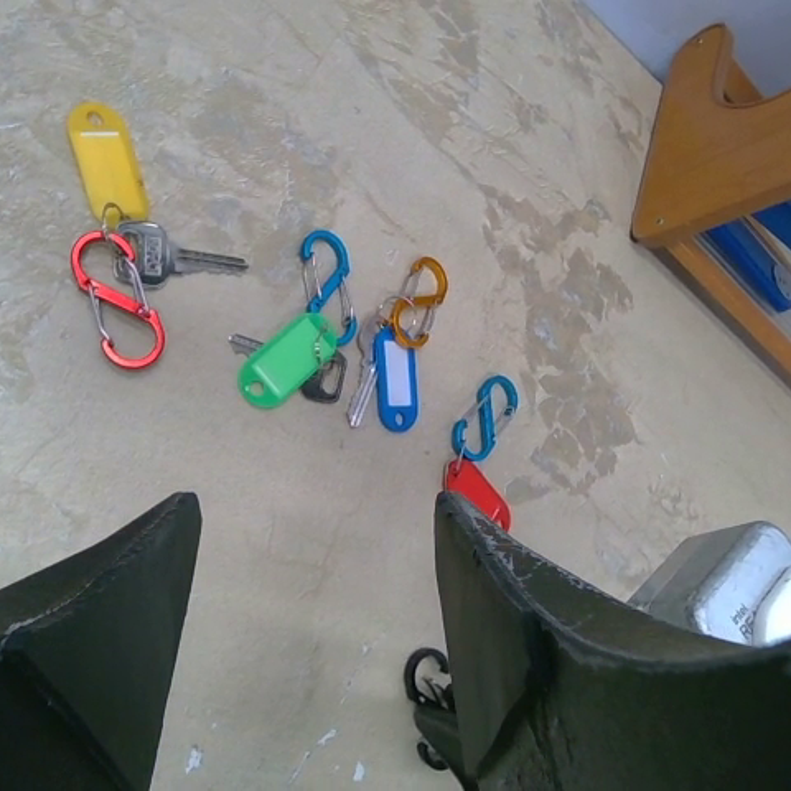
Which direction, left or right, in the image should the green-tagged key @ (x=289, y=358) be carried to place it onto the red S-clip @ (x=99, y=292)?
left
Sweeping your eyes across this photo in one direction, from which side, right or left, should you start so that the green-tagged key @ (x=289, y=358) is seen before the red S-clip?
right
